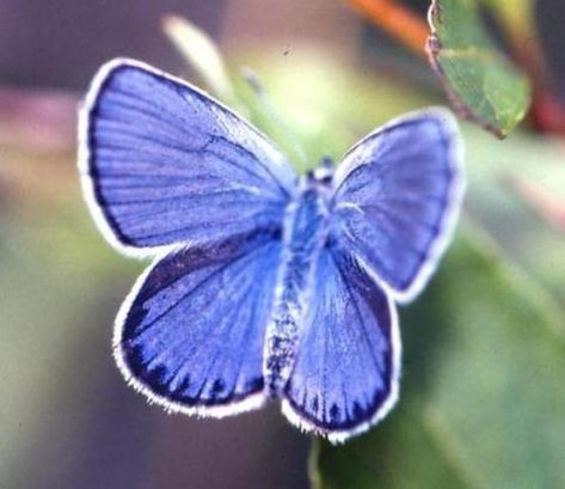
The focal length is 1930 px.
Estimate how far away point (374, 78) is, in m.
0.153
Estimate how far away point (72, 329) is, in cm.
16.1
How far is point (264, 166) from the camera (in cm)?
10.9
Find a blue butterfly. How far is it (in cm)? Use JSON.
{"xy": [262, 252], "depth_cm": 11.2}
